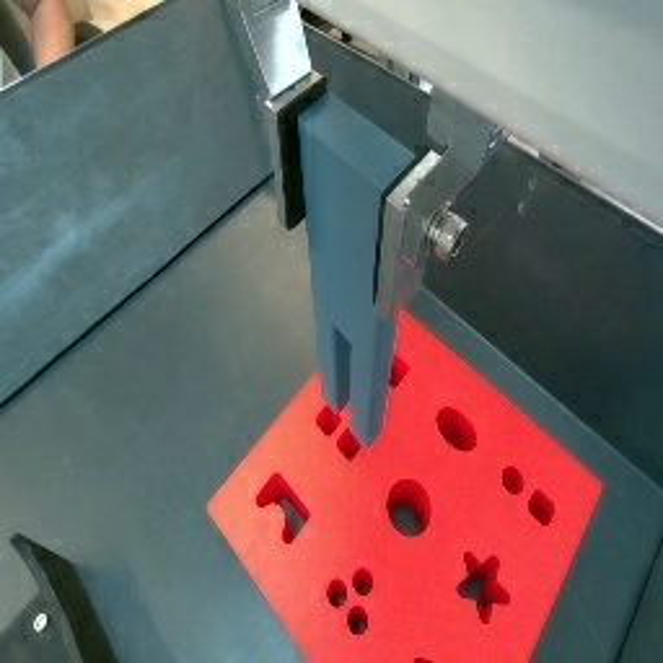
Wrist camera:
the spot at pixel (187, 563) vs the spot at pixel (617, 226) closest ... The spot at pixel (617, 226).
pixel of the peg ... (350, 262)
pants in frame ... False.
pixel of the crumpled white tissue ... No crumpled white tissue in view.
